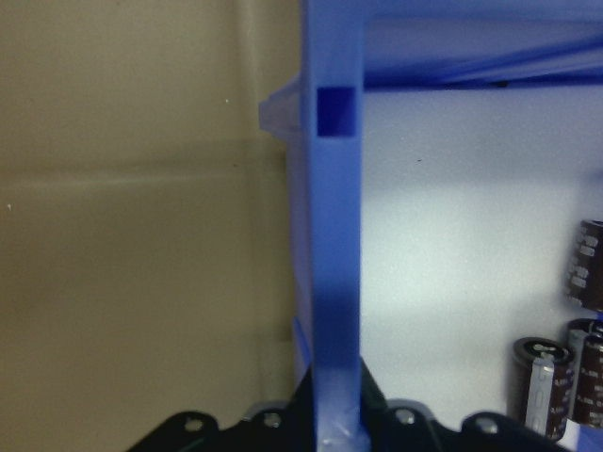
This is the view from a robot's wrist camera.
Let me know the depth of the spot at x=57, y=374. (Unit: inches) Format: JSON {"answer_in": 11.3}
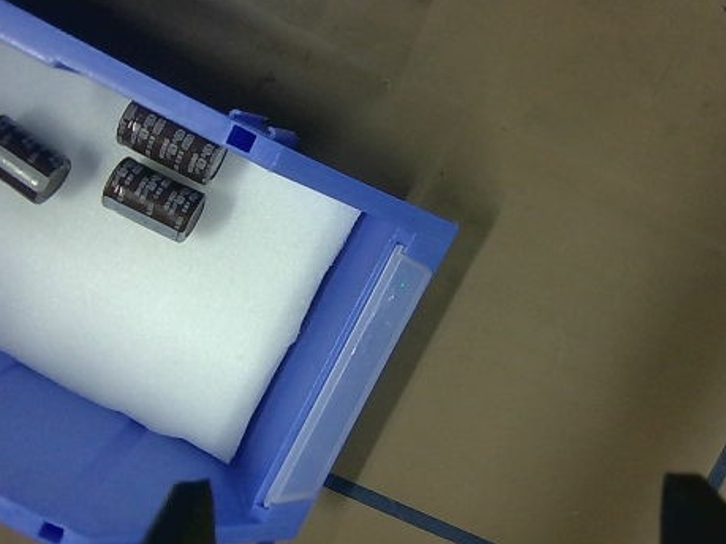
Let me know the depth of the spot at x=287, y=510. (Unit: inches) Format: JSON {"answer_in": 15.4}
